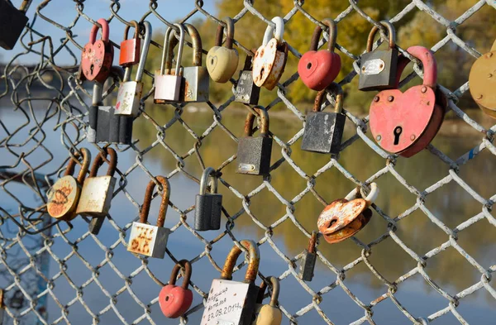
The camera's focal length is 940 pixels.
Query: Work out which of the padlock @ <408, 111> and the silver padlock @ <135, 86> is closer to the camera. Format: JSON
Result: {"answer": "padlock"}
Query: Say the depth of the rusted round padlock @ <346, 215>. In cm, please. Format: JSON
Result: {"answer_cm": 106.3}
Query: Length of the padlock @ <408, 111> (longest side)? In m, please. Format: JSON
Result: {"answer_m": 0.114}
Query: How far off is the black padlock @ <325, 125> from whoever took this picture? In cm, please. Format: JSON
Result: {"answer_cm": 108.7}
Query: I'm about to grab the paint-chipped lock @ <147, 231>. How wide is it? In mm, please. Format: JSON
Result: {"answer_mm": 51}
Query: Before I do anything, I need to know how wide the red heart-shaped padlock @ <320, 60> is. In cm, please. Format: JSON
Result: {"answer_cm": 4.5}
